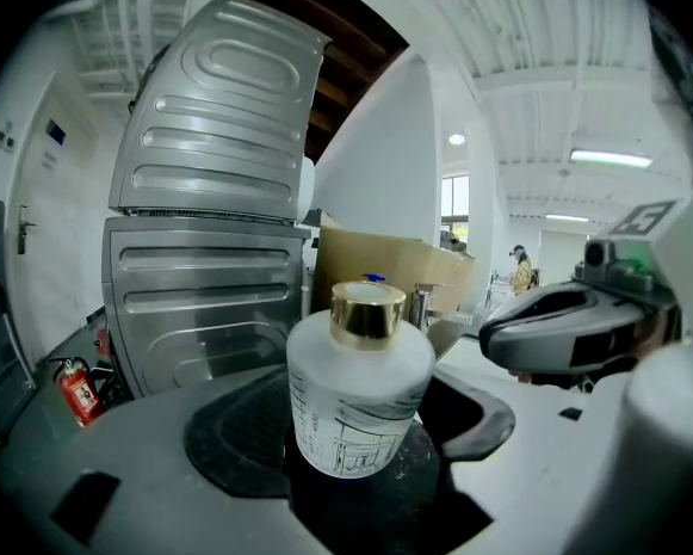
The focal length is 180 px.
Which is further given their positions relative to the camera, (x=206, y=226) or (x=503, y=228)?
(x=503, y=228)

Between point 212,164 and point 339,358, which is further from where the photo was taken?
point 212,164

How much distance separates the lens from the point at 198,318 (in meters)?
0.346

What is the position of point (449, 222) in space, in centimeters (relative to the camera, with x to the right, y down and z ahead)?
(348.9, -189.3, 551.2)

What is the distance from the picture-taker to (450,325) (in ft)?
1.926

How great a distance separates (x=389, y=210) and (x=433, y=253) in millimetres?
785

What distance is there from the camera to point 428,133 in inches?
34.98

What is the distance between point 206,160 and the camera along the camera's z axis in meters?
0.303

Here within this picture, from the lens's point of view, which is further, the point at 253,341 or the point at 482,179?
the point at 482,179

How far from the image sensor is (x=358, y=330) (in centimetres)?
7.1

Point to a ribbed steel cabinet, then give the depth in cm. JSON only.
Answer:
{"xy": [214, 264], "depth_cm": 36.0}

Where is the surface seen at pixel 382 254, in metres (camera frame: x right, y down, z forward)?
(0.108, -0.069, 0.536)

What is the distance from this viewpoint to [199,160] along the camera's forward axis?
29.3 cm

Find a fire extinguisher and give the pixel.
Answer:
(76, 389)

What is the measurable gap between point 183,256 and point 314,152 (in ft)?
5.638

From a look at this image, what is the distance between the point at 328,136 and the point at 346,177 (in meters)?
0.470

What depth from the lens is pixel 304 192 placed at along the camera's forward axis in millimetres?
511

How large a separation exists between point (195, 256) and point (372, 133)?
4.910ft

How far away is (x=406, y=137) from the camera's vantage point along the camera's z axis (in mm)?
1001
